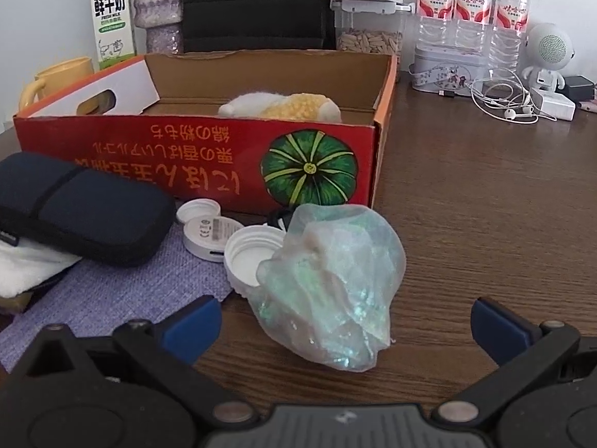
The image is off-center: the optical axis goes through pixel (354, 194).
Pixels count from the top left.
Prompt: Give the dark pouch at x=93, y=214's coordinates in the camera frame, in centimeters, with axes x right, y down, z forward.
Response: -13.4, 0.3, 16.9

